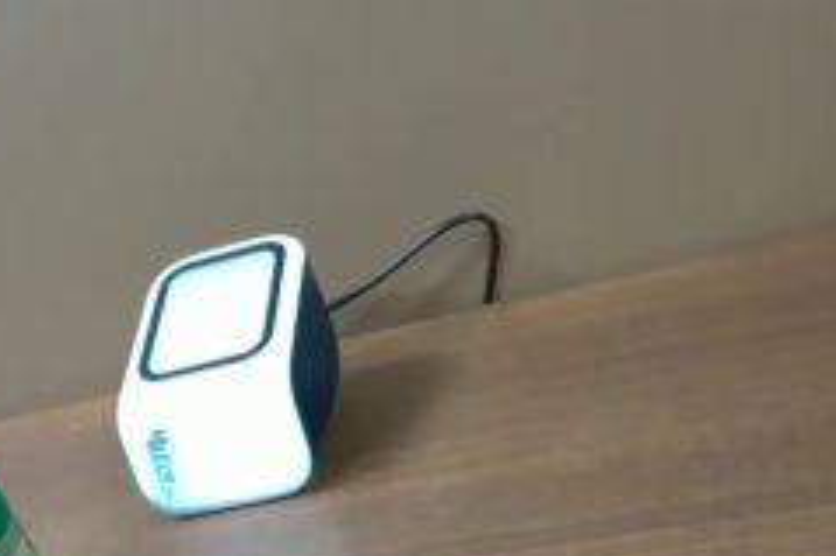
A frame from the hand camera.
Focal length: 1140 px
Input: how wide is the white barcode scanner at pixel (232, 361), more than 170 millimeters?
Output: no
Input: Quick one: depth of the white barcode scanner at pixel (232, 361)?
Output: approx. 20.5 inches
